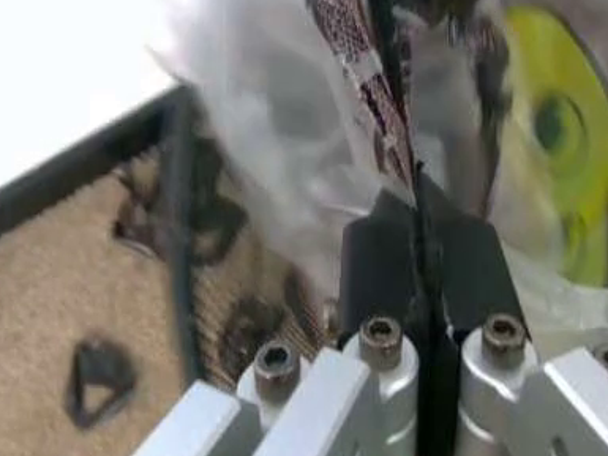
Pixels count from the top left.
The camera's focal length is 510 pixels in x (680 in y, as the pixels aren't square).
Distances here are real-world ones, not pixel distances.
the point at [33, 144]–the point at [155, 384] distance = 19.3 centimeters
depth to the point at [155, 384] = 50.2 centimeters
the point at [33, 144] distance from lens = 47.5 centimeters
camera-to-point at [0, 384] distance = 50.8 centimeters
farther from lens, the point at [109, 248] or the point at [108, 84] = the point at [109, 248]
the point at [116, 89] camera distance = 46.8 centimeters
